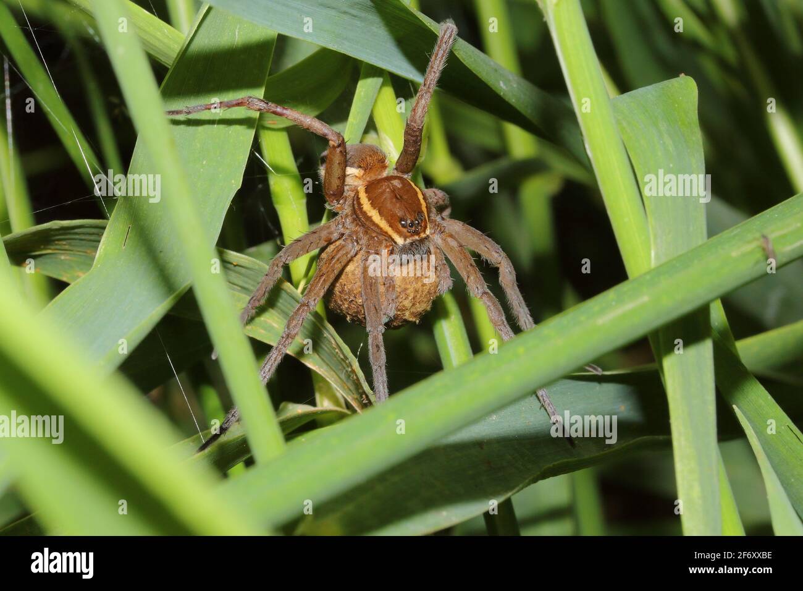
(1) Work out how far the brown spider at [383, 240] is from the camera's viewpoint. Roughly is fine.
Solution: The brown spider at [383, 240] has a depth from the camera of 3 inches.
